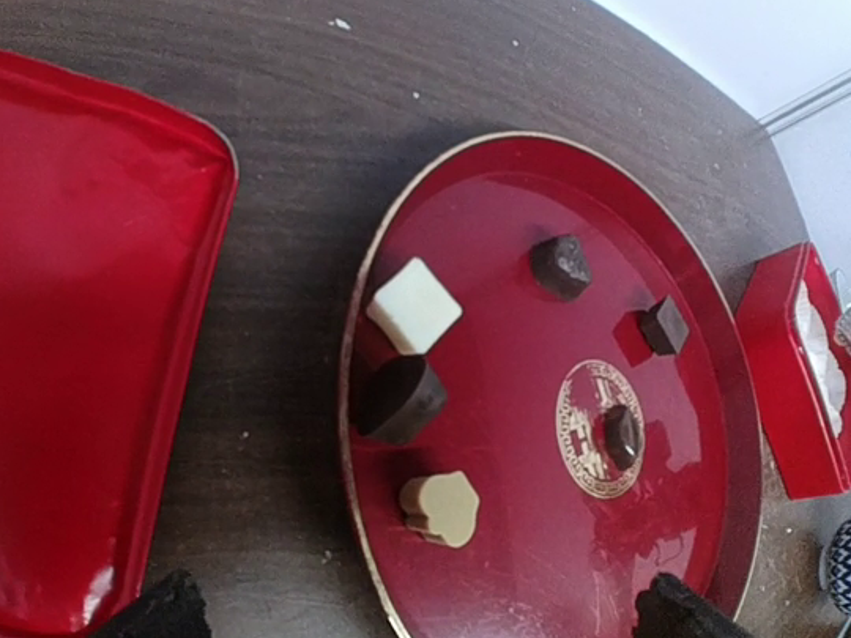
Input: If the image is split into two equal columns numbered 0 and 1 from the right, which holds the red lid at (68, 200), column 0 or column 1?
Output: column 1
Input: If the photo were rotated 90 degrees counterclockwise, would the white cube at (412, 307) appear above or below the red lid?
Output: above
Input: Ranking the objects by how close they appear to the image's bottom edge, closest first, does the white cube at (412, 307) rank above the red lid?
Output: yes
